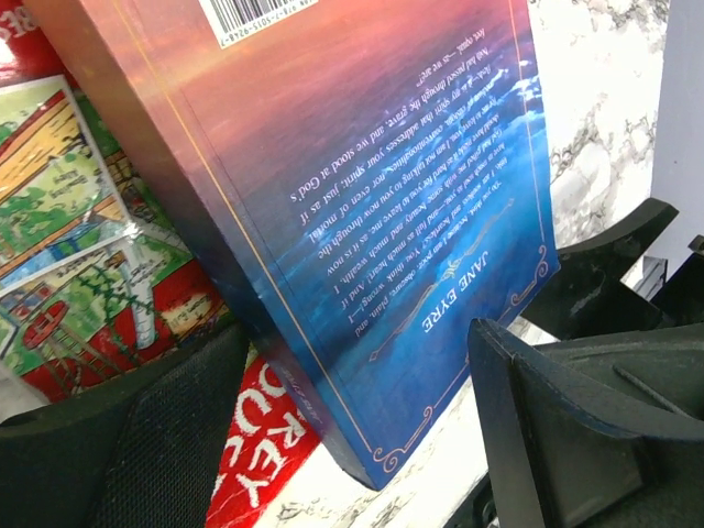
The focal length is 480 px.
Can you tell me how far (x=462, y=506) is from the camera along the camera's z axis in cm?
33.4

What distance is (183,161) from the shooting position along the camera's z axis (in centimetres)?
10.3

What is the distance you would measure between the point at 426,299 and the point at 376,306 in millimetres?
26

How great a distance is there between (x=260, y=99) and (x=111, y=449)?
0.255 ft

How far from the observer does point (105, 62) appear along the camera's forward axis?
3.70 inches

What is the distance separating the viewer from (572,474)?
0.238 ft

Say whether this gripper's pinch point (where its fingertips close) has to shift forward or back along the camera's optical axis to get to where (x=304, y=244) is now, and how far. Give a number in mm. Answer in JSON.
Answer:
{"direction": "back", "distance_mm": 20}

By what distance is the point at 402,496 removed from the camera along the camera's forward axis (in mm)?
274

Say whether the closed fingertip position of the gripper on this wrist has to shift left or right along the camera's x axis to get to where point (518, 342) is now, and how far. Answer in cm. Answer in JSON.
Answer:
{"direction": "right", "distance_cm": 4.0}

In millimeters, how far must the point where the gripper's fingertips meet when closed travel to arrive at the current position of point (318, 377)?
19

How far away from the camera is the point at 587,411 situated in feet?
0.245

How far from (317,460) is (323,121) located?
157 mm

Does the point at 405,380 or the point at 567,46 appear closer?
the point at 405,380

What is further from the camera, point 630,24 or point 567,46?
point 630,24

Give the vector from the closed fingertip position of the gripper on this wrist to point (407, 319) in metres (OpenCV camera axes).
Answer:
(0.018, -0.001, 0.018)

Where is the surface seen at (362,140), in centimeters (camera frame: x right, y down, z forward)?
(0.3, -3.5, 13.5)

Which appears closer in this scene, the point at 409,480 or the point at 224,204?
the point at 224,204

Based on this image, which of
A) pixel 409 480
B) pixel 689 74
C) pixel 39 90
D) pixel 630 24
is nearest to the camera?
pixel 39 90

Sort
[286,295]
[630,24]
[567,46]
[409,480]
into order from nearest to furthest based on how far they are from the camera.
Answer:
[286,295] < [409,480] < [567,46] < [630,24]

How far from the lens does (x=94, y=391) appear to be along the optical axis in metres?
0.093

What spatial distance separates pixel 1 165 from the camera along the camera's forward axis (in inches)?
4.02

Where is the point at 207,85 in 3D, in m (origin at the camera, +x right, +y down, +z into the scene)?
(-0.031, -0.038, 0.104)

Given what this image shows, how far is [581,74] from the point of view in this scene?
0.320m

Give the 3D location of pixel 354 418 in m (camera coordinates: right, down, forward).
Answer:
(0.001, 0.052, 0.159)

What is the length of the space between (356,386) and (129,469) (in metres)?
0.086

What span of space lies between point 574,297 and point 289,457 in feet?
0.612

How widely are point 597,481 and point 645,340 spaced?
131 millimetres
